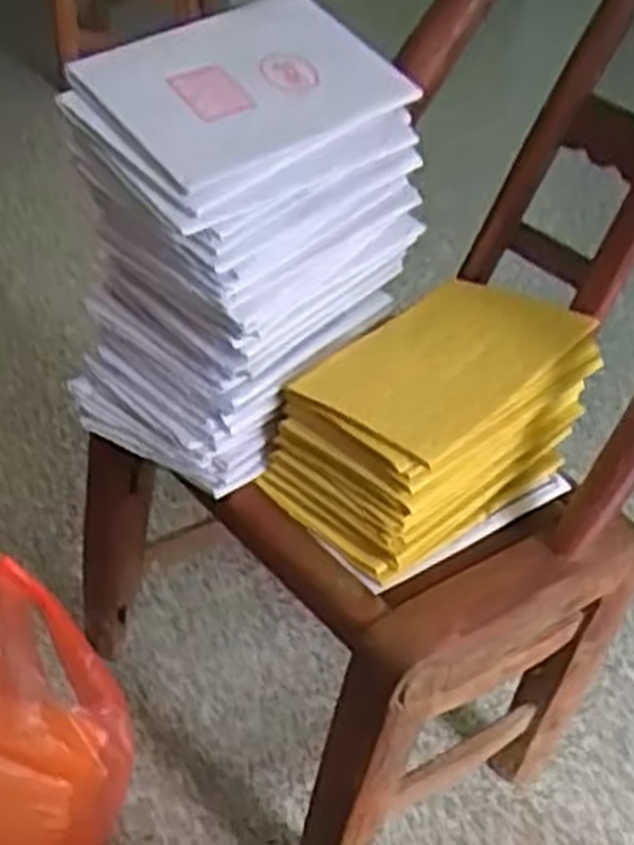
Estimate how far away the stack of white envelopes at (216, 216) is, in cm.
71.0
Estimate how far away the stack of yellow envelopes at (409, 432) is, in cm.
73.9
